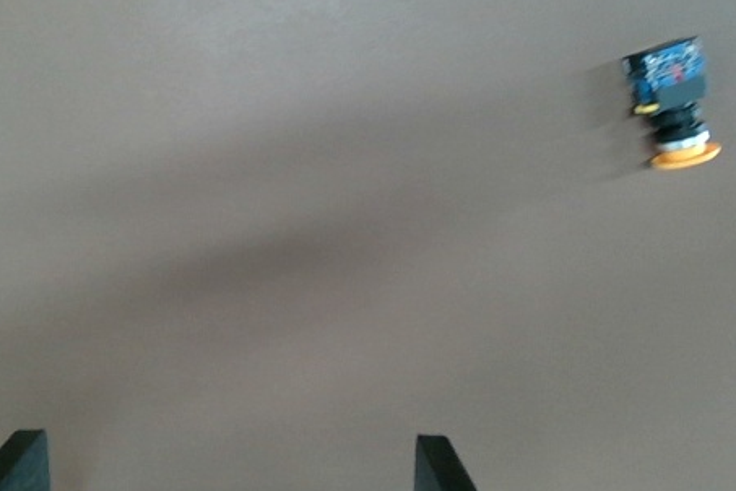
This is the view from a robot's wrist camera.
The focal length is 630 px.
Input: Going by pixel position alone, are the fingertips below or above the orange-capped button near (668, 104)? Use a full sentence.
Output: In the camera image, the fingertips are below the orange-capped button near (668, 104).
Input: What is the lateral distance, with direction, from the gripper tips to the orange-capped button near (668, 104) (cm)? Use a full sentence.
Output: The sideways correction needed to align the end effector with the orange-capped button near (668, 104) is 26.3 centimetres right.
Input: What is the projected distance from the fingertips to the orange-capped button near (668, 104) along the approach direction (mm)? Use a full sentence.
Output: For the fingertips to be even with the orange-capped button near (668, 104), the arm must advance 248 millimetres.
